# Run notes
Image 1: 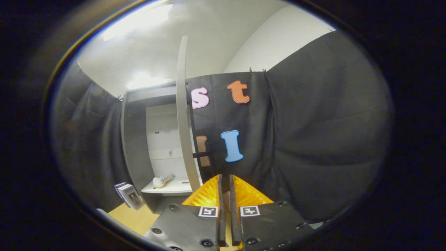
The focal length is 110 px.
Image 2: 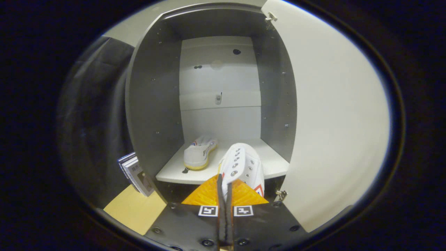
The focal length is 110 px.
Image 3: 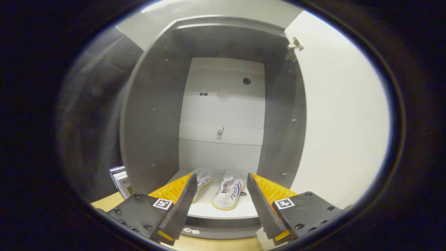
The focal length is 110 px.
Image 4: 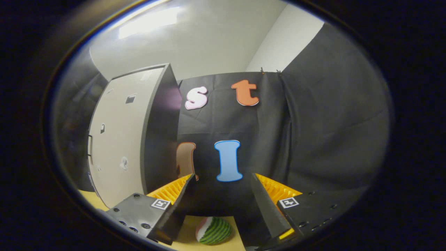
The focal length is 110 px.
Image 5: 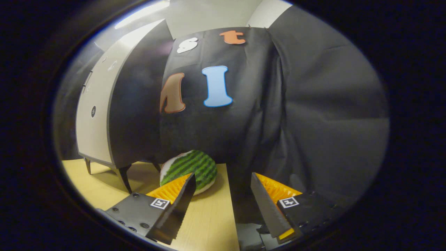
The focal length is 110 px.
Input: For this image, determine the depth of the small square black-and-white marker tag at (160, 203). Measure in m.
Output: 0.061
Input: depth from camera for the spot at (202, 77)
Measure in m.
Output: 0.638
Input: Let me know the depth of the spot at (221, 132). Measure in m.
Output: 0.657
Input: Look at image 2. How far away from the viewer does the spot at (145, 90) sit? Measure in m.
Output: 0.204
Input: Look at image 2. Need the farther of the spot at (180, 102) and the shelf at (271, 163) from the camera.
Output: spot at (180, 102)
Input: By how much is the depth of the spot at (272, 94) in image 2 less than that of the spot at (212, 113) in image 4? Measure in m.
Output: 0.458
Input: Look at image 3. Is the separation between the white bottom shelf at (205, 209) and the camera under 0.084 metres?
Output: No.
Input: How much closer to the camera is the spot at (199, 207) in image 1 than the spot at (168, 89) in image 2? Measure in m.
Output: 0.263
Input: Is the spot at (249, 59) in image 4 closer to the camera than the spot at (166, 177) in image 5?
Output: No.
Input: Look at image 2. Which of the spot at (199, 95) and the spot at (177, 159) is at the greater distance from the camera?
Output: spot at (199, 95)
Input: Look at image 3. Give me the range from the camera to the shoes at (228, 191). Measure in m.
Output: 0.257
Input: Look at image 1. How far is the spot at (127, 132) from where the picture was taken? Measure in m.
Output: 0.418
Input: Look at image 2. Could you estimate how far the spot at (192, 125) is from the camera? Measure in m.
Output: 0.464
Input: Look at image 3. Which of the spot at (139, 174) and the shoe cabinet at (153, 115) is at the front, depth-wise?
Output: spot at (139, 174)
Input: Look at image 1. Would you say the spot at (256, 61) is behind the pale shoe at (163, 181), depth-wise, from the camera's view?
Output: Yes.
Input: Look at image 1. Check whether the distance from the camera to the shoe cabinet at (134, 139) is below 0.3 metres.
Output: No.
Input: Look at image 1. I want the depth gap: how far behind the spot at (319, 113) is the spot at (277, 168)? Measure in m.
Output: 0.402
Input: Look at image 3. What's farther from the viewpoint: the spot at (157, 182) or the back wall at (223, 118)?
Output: back wall at (223, 118)
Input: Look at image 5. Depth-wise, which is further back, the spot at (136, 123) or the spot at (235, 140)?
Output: spot at (235, 140)
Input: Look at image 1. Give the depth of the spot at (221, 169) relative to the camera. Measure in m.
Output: 0.946
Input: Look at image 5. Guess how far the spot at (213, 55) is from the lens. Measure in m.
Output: 0.626
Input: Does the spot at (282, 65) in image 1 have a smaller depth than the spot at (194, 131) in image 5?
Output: No.
